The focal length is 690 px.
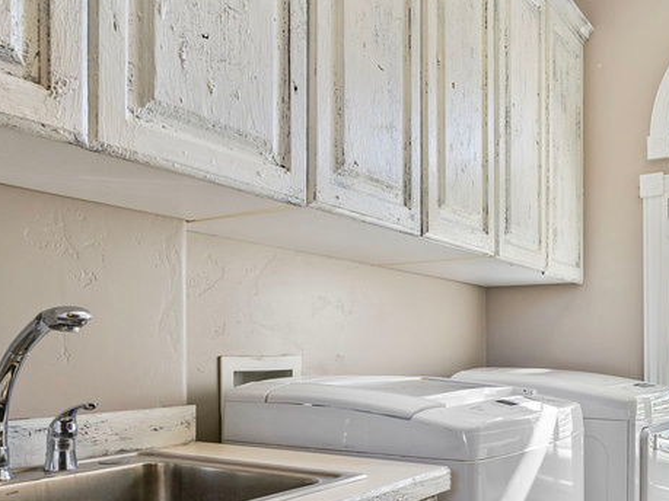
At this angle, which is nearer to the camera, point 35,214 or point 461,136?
point 35,214

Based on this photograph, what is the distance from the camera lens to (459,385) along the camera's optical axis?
1.87 metres

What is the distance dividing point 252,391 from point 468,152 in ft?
2.95

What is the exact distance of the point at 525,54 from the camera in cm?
234

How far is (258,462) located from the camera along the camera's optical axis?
4.19 feet

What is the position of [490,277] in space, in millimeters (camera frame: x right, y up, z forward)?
(606, -106, 2598)

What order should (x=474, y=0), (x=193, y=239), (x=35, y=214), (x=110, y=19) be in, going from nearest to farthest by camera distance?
(x=110, y=19) → (x=35, y=214) → (x=193, y=239) → (x=474, y=0)

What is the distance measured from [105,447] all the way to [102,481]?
15 cm

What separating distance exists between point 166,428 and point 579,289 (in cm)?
190

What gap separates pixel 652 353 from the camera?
254cm

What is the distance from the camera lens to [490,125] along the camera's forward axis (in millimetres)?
2077

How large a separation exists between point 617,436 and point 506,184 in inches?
33.3

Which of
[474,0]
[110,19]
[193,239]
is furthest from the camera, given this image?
[474,0]

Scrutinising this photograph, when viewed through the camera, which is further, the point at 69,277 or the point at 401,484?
the point at 69,277

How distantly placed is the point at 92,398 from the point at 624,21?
99.5 inches

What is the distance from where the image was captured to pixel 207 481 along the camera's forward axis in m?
1.28

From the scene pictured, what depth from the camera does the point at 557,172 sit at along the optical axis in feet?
8.41

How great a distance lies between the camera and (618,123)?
9.17ft

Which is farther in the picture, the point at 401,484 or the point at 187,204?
the point at 187,204

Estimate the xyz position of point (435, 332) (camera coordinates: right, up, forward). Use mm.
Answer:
(395, -321, 2612)

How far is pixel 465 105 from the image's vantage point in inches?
77.0

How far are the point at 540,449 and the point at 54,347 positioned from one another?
100cm

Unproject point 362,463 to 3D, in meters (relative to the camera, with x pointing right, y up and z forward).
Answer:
(0.05, -0.41, 1.28)
